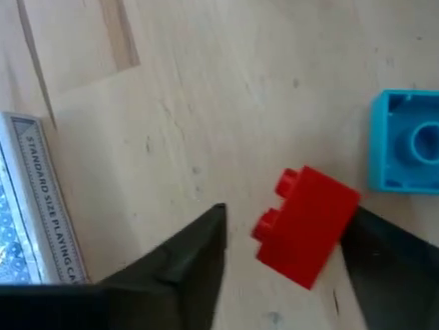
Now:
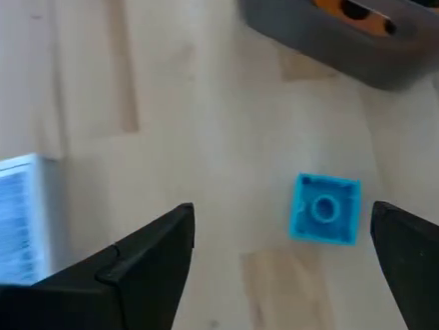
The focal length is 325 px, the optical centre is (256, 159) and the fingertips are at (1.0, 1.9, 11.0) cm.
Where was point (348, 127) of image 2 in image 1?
out of view
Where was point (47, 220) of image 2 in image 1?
[33, 202]
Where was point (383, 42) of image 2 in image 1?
out of view
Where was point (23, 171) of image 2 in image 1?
out of view
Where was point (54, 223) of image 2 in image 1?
[45, 204]
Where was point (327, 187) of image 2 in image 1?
[428, 110]
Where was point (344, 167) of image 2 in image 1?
out of view
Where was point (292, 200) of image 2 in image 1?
[372, 136]
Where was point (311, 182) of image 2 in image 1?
[404, 104]
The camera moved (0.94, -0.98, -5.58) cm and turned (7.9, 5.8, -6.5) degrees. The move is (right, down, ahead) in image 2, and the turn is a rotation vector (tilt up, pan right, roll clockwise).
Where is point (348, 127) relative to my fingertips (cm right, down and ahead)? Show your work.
In image 1: out of view, so can't triangulate
Estimated depth ≈ 18.9 cm
Right of the camera = (x - centre x) · depth / focal length = (348 - 256) · 18.9 / 325 = 5.4 cm
Down from the camera = (y - centre y) · depth / focal length = (127 - 159) · 18.9 / 325 = -1.9 cm
From the fingertips = (right, down, depth) - fingertips = (5.4, -1.9, 18.9) - (1.0, 1.9, 11.0) = (4.4, -3.8, 7.9) cm
Between the fingers? no
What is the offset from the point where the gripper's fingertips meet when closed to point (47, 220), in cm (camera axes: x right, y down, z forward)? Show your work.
In image 1: (33, 202)
Lens distortion: small
Corrected for the turn = (33, 202) rotated by (-7.9, -5.8, 6.5) degrees = (-32, 224)
Disparity in x = -32 - 47 = -79 px
Pixels from centre = -32 - 256 = -288 px
Depth = (focal length · move right - pixels from centre · move ahead) / disparity = (325 · 0.94 - (-288) · (-5.58)) / (-79) = (305.5 - 1607.04) / (-79) = -1301.54 / (-79) = 16.5 cm
Right of the camera ≈ -10.8 cm
Down from the camera ≈ 3.1 cm
From the fingertips = (right, down, depth) - fingertips = (-10.8, 3.1, 16.5) - (1.0, 1.9, 11.0) = (-11.8, 1.2, 5.5) cm
Between the fingers? no
